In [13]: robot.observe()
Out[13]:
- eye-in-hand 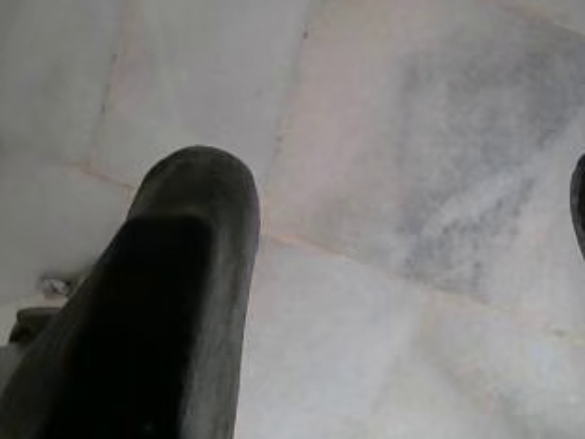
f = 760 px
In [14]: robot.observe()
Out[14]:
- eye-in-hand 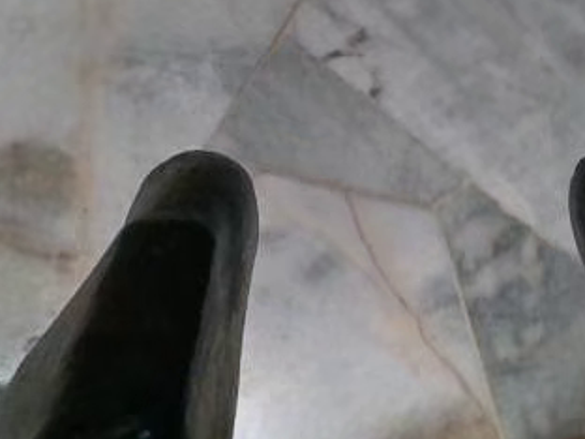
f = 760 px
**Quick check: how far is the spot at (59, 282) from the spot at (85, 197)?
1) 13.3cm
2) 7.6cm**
2

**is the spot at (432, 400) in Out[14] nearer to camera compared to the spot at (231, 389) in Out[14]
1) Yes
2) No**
2

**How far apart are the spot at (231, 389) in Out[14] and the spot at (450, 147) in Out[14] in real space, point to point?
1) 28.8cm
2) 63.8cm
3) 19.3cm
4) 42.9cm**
2

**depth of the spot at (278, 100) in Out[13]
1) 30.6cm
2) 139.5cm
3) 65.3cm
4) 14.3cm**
3

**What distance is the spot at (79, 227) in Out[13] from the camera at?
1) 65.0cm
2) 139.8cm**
1

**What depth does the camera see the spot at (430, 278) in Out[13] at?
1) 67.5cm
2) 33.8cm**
1

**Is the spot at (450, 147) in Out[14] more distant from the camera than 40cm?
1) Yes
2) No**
1

